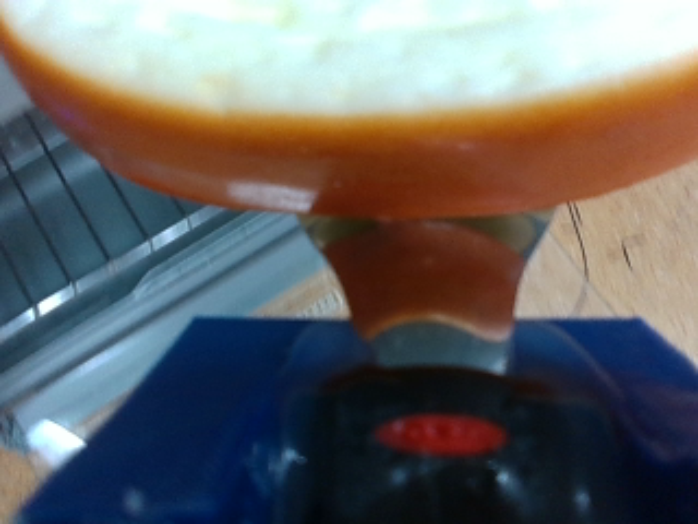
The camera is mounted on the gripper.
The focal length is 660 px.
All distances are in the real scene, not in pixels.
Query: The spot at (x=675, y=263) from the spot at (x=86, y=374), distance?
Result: about 33.5 centimetres
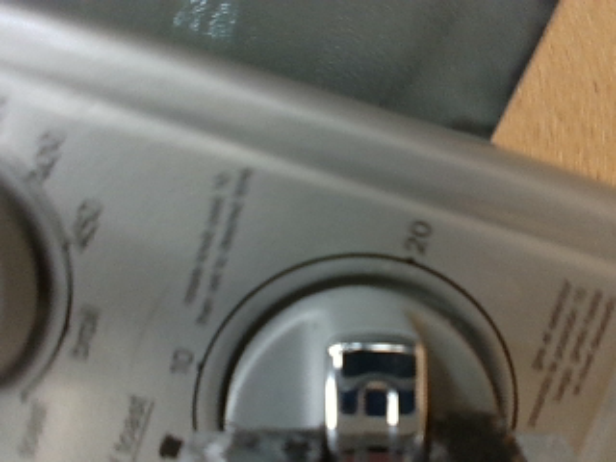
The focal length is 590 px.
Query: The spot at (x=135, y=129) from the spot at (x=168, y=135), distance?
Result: about 0.4 centimetres
